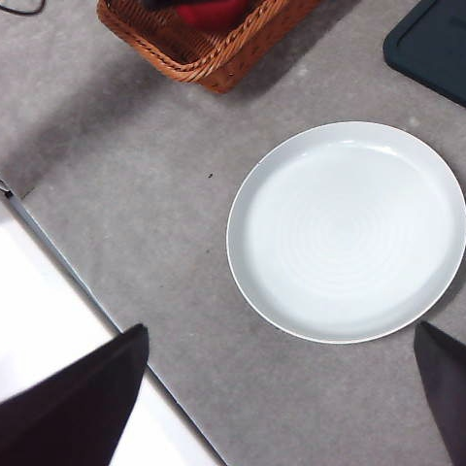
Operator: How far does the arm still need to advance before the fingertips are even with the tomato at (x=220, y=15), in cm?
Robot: 39.8 centimeters
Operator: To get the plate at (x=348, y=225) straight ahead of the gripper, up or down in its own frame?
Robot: down
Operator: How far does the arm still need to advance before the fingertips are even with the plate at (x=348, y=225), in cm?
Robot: 22.6 centimeters
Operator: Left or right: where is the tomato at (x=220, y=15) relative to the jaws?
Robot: left
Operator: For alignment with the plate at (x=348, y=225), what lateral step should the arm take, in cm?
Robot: right by 5.3 centimeters
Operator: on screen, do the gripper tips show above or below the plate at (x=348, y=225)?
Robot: below
